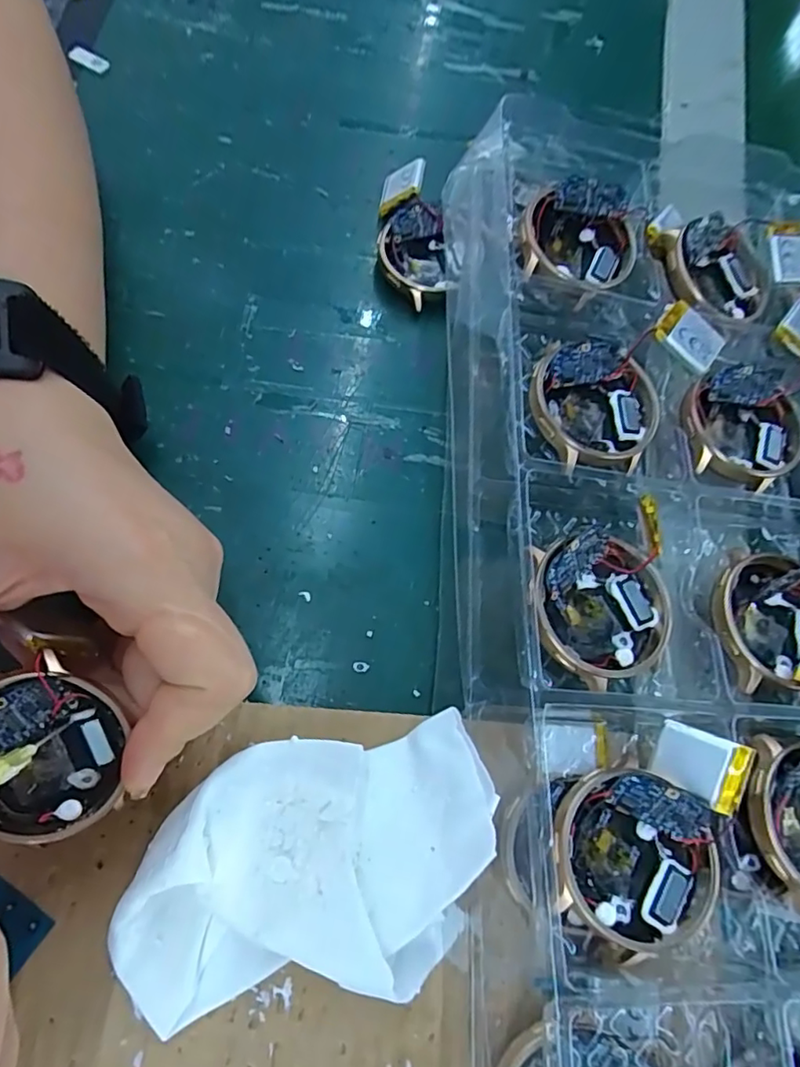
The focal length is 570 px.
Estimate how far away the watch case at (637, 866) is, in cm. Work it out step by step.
Endpoints: (632, 768), (632, 963)
Actual size ≈ 5.2 cm
Apparent size = 963 − 768 = 195 px
Distance from the camera = focal length × actual size / apparent size = 570 × 5.2 / 195 = 15.2 cm
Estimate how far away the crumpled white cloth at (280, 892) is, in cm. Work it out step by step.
Endpoints: (110, 922), (496, 851)
Actual size ≈ 11.1 cm
Apparent size = √((496 − 110)² + (922 − 851)²) = 392 px
Distance from the camera = focal length × actual size / apparent size = 570 × 11.1 / 392 = 16.1 cm
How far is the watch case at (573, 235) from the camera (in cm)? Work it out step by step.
Endpoints: (580, 177), (580, 308)
Actual size ≈ 4.8 cm
Apparent size = 308 − 177 = 131 px
Distance from the camera = focal length × actual size / apparent size = 570 × 4.8 / 131 = 20.9 cm
